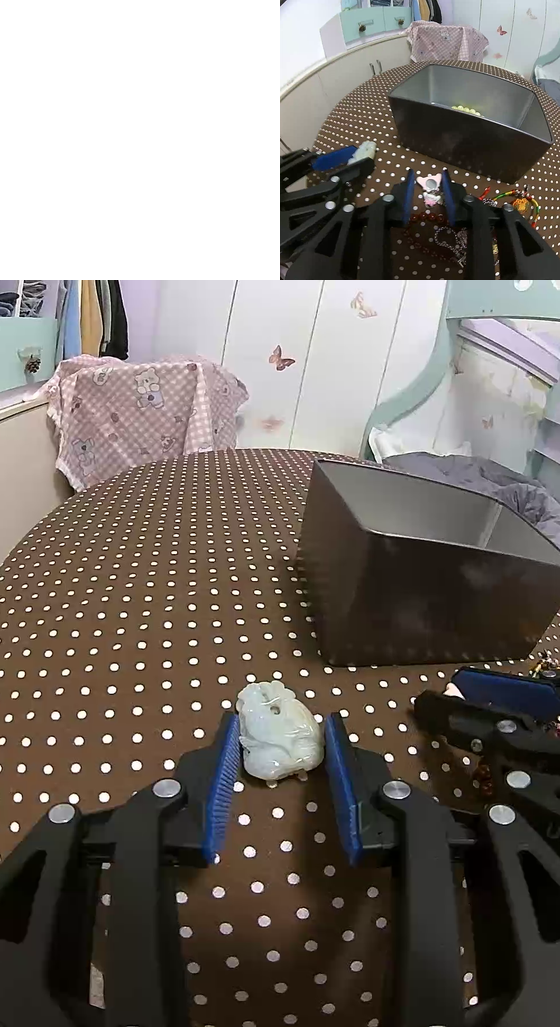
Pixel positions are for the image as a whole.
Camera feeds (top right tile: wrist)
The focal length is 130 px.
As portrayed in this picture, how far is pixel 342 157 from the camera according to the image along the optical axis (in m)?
0.134

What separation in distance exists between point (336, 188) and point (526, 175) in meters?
0.186

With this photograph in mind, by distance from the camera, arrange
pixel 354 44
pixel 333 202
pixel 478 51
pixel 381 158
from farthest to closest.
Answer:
1. pixel 478 51
2. pixel 354 44
3. pixel 381 158
4. pixel 333 202

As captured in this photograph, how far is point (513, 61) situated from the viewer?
1.093m

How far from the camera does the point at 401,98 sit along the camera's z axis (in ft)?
0.331

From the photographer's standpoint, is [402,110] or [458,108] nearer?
[402,110]

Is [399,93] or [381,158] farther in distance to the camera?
[381,158]

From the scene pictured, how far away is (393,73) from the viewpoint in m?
0.313

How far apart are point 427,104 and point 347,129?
0.488ft

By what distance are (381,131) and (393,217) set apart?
0.422 ft

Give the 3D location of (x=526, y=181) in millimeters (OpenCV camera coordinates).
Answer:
(117, 46, 107)

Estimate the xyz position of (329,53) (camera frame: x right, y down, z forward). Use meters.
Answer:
(-0.683, -0.634, 0.661)

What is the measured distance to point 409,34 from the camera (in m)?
0.841

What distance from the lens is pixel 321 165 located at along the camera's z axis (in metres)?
0.111

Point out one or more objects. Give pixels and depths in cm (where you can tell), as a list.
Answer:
- dark metal box (460, 137): 10.1 cm
- gold charm (519, 203): 8.7 cm
- silver chain (447, 237)
- dark red bead bracelet (428, 216)
- pink charm (430, 182): 11.7 cm

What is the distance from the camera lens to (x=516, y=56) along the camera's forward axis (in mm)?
1017

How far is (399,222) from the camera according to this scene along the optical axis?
0.204 ft

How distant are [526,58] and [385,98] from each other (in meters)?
1.736
